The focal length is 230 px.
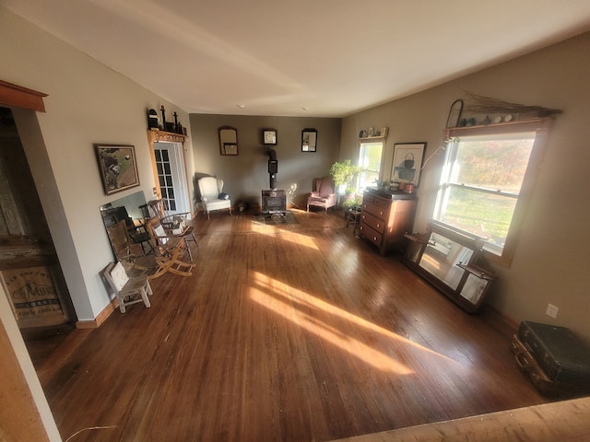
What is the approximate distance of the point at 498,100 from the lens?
2.31m

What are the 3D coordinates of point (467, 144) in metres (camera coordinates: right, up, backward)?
(2.07, 0.92, -2.78)

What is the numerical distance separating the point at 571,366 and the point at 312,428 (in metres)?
1.78

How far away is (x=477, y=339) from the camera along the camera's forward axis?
2123mm

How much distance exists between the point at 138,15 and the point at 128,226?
2101 mm

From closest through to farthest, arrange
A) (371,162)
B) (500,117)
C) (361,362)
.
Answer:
1. (361,362)
2. (500,117)
3. (371,162)

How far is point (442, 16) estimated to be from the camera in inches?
59.3

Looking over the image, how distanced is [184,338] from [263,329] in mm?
699

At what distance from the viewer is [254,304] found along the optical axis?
101 inches

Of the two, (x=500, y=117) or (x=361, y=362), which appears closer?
(x=361, y=362)

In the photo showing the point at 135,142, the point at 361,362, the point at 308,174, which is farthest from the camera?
the point at 308,174

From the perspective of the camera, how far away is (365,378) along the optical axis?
5.74 ft

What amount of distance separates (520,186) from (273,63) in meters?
2.66

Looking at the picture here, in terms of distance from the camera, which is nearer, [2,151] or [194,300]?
[2,151]

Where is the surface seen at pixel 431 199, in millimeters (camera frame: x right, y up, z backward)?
(1954, 309, -3312)

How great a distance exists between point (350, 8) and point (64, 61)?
2289 mm

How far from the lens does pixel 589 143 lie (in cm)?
171

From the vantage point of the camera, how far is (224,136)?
5.99 meters

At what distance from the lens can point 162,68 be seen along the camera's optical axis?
2.53m

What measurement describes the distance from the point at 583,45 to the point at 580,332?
2152 mm

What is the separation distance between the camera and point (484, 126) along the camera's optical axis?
2.43 m

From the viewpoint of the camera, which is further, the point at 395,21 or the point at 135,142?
the point at 135,142

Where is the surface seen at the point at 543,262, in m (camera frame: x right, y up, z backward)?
(2.14, -0.36, -2.00)
